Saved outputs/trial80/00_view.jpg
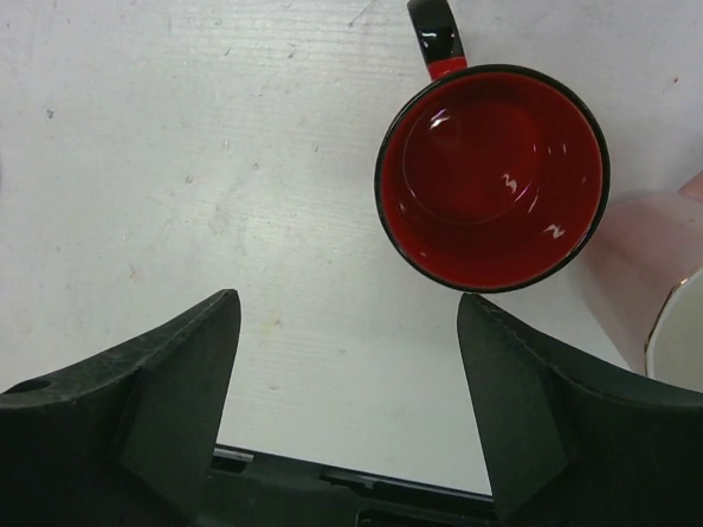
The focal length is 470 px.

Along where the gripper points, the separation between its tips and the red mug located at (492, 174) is 4.3 inches.
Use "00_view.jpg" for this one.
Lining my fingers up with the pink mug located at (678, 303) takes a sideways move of 4.4 inches to the right.
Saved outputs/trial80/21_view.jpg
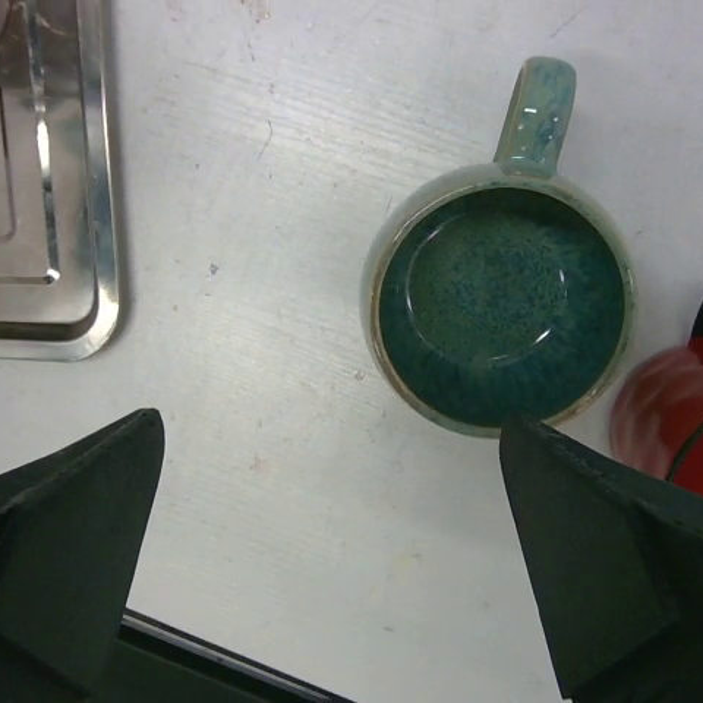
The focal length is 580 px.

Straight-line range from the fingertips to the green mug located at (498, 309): 5.8 inches.
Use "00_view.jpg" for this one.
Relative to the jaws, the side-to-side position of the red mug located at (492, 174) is 3.0 inches to the right.
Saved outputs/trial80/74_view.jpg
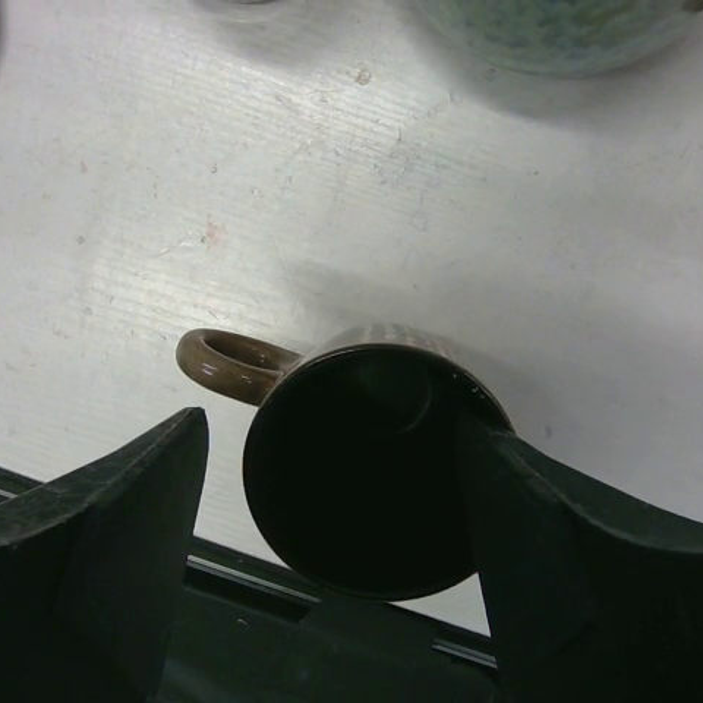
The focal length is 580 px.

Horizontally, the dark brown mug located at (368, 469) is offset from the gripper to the right.
